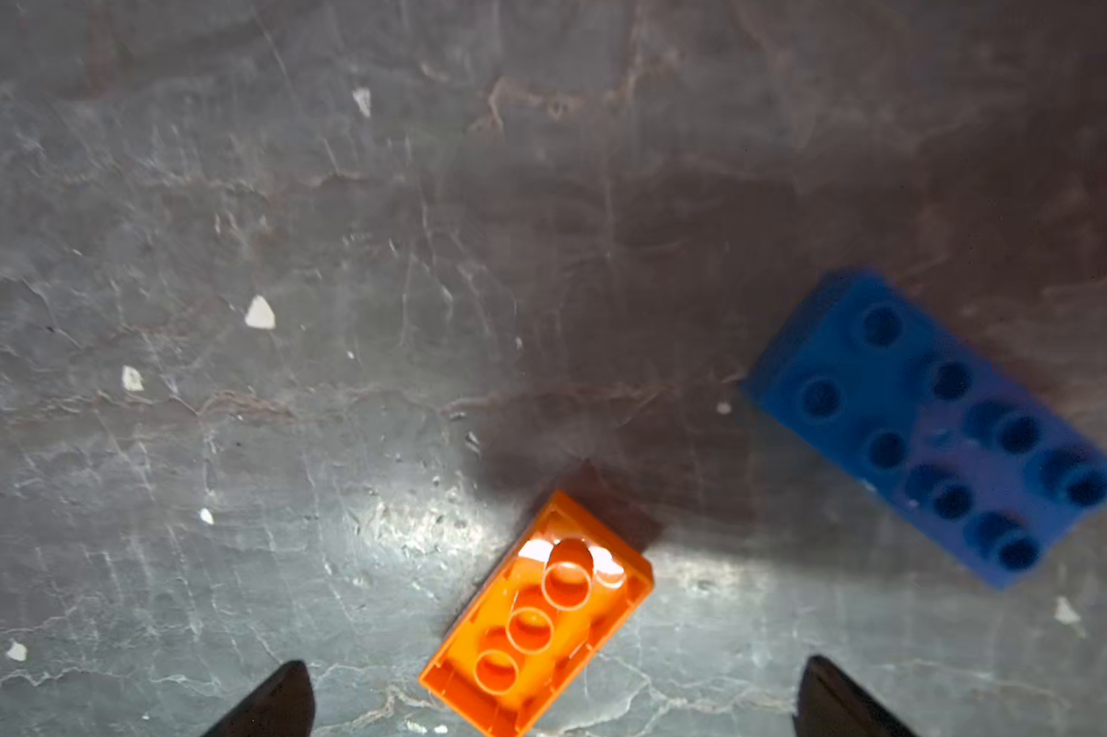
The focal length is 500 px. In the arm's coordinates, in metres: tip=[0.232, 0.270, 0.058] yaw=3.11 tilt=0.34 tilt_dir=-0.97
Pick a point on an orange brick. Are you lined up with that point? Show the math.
Orange brick: pixel (568, 583)
Where the gripper would land: (568, 599)
Gap right in the image: about 0.000 m
Gap up in the image: about 0.001 m
Image right, in the arm's axes = (cos(yaw), sin(yaw)) = (cos(3.11), sin(3.11)) = (-1.000, 0.032)
Image up, in the arm's axes = (-sin(yaw), cos(yaw)) = (-0.032, -1.000)
Move = gap right * image right + gap up * image up = 0.000 * (-1.000, 0.032) + 0.001 * (-0.032, -1.000) = (0.000, -0.001) m
Goal = tip + move = (0.232, 0.270) + (0.000, -0.001) = (0.232, 0.269) m
Length of the move = sqrt(0.000^2 + (-0.001)^2) = 0.001 m
Lined up (within 0.02 m)? 0.001 < 0.02, so yes
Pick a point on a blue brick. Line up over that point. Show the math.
Blue brick: pixel (985, 470)
Where the gripper would land: (568, 599)
Gap right in the image: about 0.085 m
Gap up in the image: about 0.037 m
Image right, in the arm's axes = (cos(yaw), sin(yaw)) = (cos(3.11), sin(3.11)) = (-1.000, 0.032)
Image up, in the arm's axes = (-sin(yaw), cos(yaw)) = (-0.032, -1.000)
Move = gap right * image right + gap up * image up = 0.085 * (-1.000, 0.032) + 0.037 * (-0.032, -1.000) = (-0.086, -0.034) m
Goal = tip + move = (0.232, 0.270) + (-0.086, -0.034) = (0.146, 0.236) m
Length of the move = sqrt((-0.086)^2 + (-0.034)^2) = 0.092 m
Lined up to begin with (within 0.02 m)? 0.092 >= 0.02, so no
